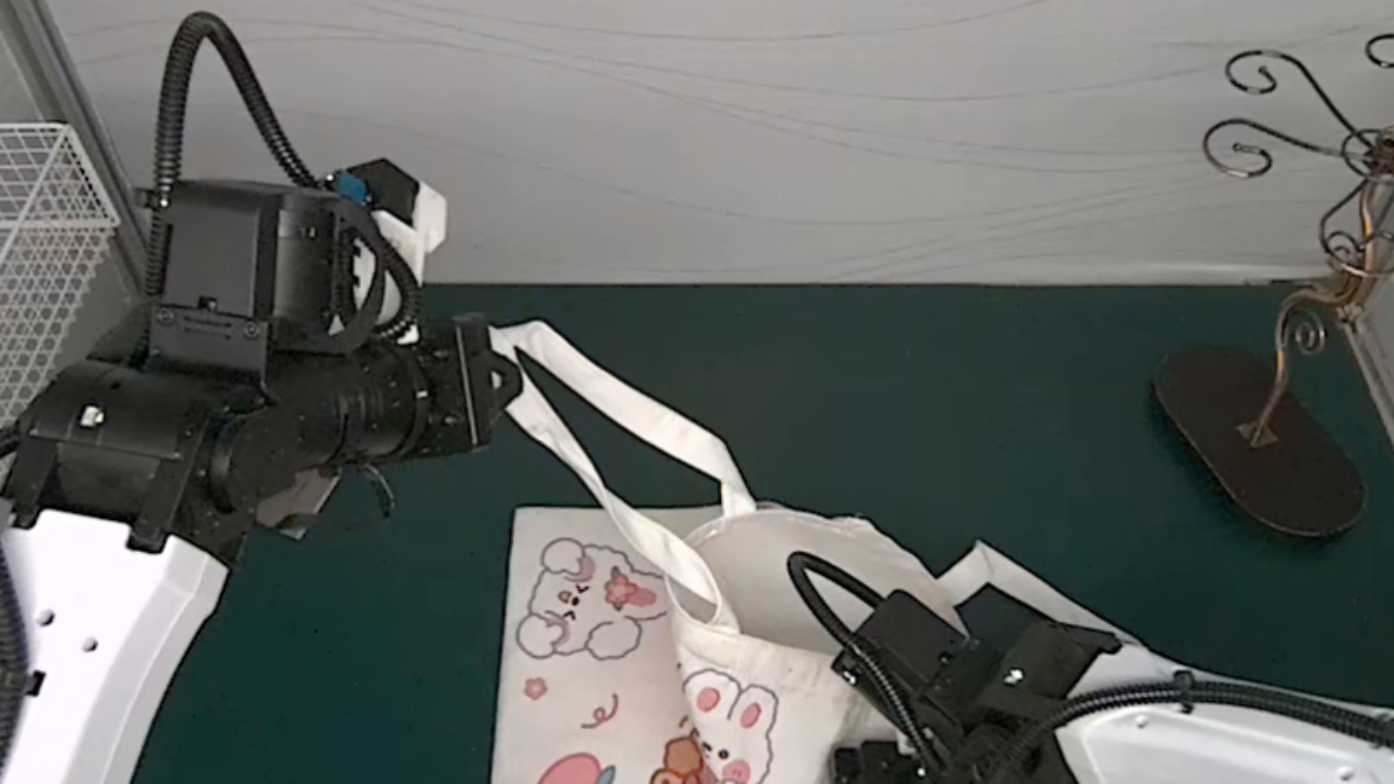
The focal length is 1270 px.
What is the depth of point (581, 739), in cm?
93.4
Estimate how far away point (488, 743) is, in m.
0.93
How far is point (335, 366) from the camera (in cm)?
57.8
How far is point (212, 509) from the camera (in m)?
0.46
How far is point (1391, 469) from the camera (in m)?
1.11
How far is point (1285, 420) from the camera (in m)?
1.09
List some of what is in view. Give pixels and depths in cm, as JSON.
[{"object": "copper jewelry stand black base", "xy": [1219, 408], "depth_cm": 111.1}]
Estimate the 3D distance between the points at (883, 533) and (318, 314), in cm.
49.7
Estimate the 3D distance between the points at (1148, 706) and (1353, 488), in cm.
60.5
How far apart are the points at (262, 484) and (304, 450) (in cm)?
3.1
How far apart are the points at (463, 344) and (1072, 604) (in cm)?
61.3
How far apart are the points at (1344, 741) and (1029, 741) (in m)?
0.14
